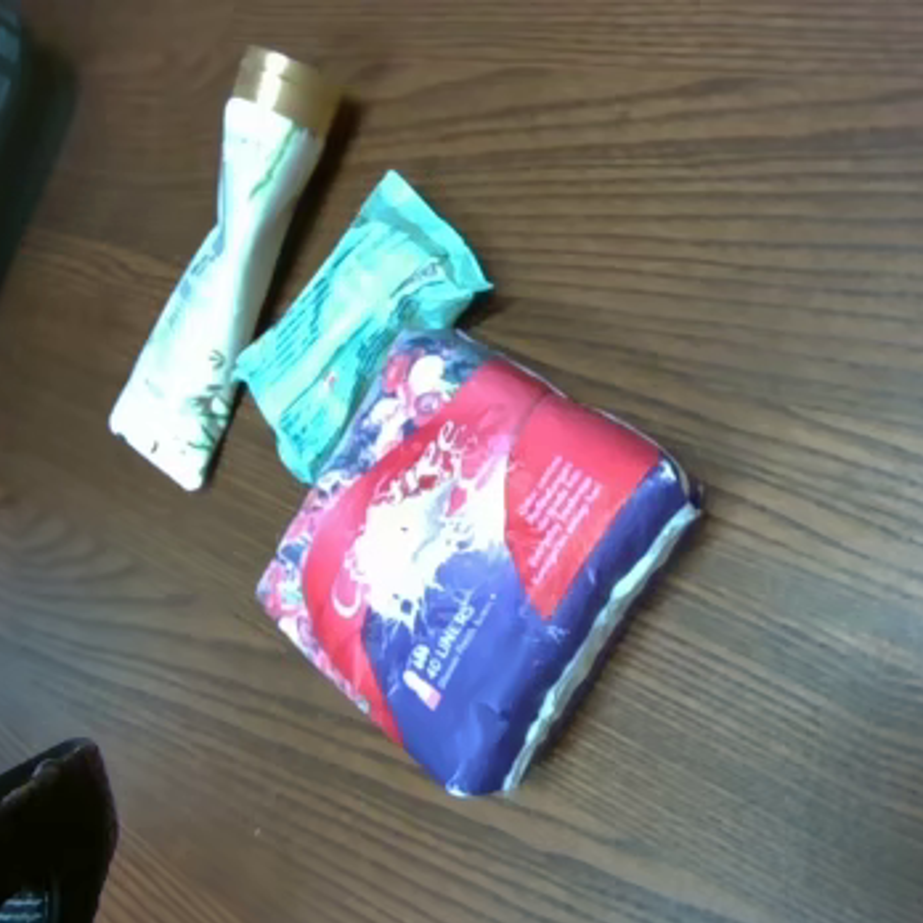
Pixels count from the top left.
1. Suppose someone at the camera is told the tube @ (173, 407) is leftward of the purple package @ (497, 513). Were they told the truth?
yes
2. Would pulling the tube @ (173, 407) toward the purple package @ (497, 513) mean dragging it to the right in the image?
yes
